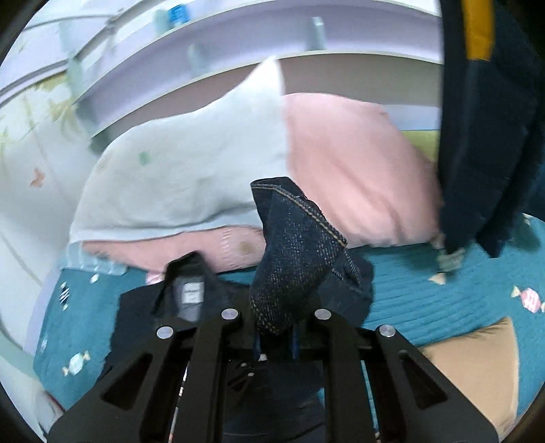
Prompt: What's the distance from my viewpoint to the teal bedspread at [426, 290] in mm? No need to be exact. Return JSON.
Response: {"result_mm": 316}

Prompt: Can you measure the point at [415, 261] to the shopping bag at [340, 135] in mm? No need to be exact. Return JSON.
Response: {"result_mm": null}

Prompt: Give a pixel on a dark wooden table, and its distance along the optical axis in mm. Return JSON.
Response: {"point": null, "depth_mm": null}

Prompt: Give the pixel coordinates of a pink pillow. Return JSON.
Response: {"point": [358, 170]}

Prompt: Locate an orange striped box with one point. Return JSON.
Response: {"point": null}

